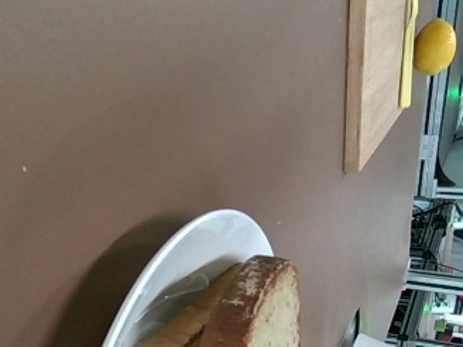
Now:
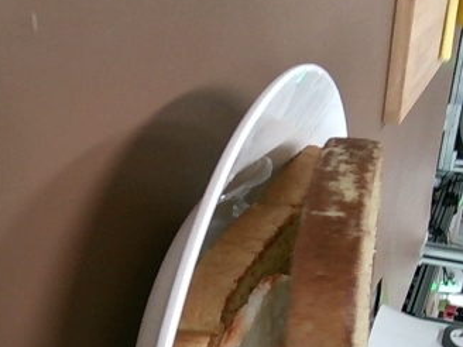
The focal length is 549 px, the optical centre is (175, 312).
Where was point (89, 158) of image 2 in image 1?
[69, 254]
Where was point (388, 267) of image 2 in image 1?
[365, 297]
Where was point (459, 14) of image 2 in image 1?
[416, 65]
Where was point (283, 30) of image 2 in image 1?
[231, 122]
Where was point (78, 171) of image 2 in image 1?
[61, 265]
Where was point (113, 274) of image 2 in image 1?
[92, 337]
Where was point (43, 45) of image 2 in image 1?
[31, 184]
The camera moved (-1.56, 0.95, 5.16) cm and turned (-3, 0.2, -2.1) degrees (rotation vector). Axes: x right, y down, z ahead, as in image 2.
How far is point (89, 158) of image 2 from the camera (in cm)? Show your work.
In image 1: (69, 254)
Lens distortion: small
With the camera's turn undone = (69, 254) rotated by (3, -0.2, 2.1) degrees = (69, 221)
Shift in y = 221 - 158 = 63 px
Pixels from centre = 221 - 312 = -91 px
Depth = (focal length * move down - pixels from centre * move ahead) / shift = (549 * 0.95 - (-91) * 5.16) / 63 = (521.55 - (-469.56)) / 63 = 991.11 / 63 = 15.7 cm
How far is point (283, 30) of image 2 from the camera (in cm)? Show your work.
In image 1: (231, 122)
Lens distortion: small
With the camera's turn undone = (231, 122) rotated by (3, -0.2, 2.1) degrees = (238, 91)
Shift in y = 91 - 30 = 61 px
Pixels from centre = 91 - 312 = -221 px
Depth = (focal length * move down - pixels from centre * move ahead) / shift = (549 * 0.95 - (-221) * 5.16) / 61 = (521.55 - (-1140.36)) / 61 = 1661.91 / 61 = 27.2 cm
